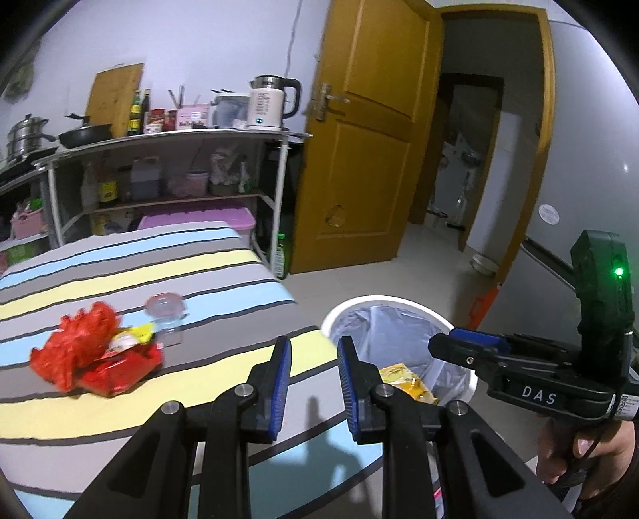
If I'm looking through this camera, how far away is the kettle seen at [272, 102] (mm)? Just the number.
730

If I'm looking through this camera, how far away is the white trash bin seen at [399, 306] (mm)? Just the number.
417

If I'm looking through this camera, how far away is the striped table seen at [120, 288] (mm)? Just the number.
256

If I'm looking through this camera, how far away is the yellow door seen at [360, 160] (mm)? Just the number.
1138

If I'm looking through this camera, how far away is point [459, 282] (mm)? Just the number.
1633

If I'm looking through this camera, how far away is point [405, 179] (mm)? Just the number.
1364

